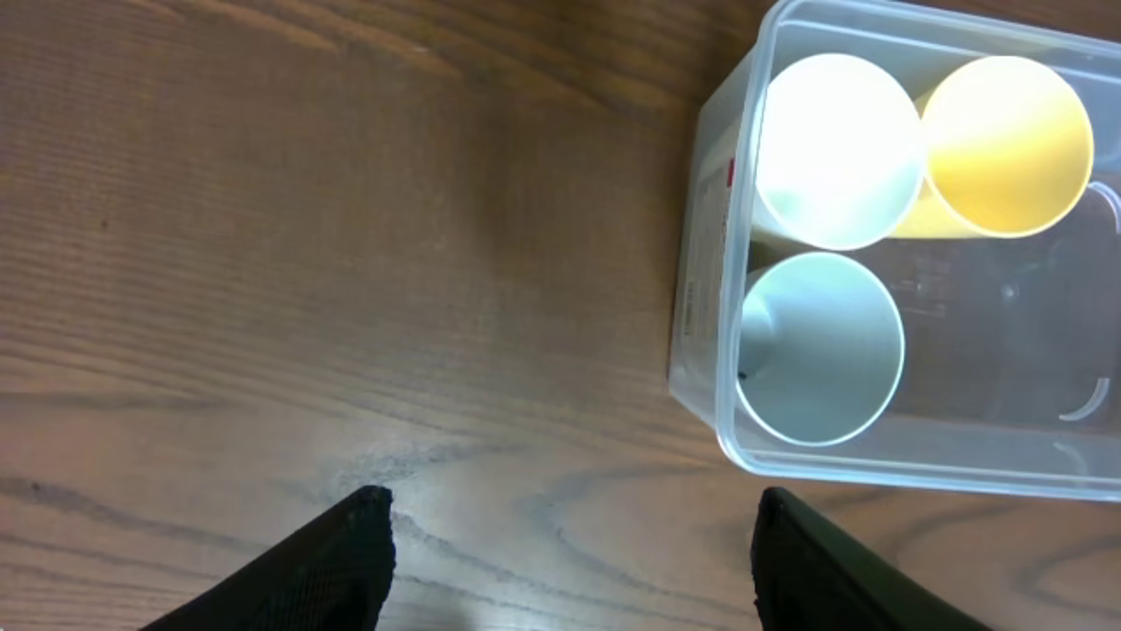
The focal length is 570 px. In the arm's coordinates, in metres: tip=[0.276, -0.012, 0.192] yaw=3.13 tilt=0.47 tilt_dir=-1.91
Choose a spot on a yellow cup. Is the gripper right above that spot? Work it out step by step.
Yellow cup: at (1006, 121)
Where the gripper would land: (499, 378)
Gap right in the picture ≈ 0.219 m
Gap up in the picture ≈ 0.121 m
Picture right, in the arm's axes = (cos(yaw), sin(yaw)) = (cos(3.13), sin(3.13)) = (-1.000, 0.012)
Picture up, in the arm's axes = (-sin(yaw), cos(yaw)) = (-0.012, -1.000)
Move = gap right * picture right + gap up * picture up = 0.219 * (-1.000, 0.012) + 0.121 * (-0.012, -1.000) = (-0.220, -0.118) m
Target = tip + move = (0.276, -0.012) + (-0.220, -0.118) = (0.056, -0.130) m
Length of the move = sqrt((-0.220)^2 + (-0.118)^2) = 0.250 m
Lined up (within 0.02 m)? 0.250 >= 0.02, so no
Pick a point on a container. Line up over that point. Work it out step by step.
Container: at (999, 423)
Where the gripper would land: (499, 378)
Gap right in the picture ≈ 0.297 m
Gap up in the picture ≈ -0.031 m
Picture right, in the arm's axes = (cos(yaw), sin(yaw)) = (cos(3.13), sin(3.13)) = (-1.000, 0.012)
Picture up, in the arm's axes = (-sin(yaw), cos(yaw)) = (-0.012, -1.000)
Move = gap right * picture right + gap up * picture up = 0.297 * (-1.000, 0.012) + (-0.031) * (-0.012, -1.000) = (-0.297, 0.035) m
Target = tip + move = (0.276, -0.012) + (-0.297, 0.035) = (-0.021, 0.023) m
Length of the move = sqrt((-0.297)^2 + 0.035^2) = 0.299 m
Lined up to begin with (within 0.02 m)? 0.299 >= 0.02, so no
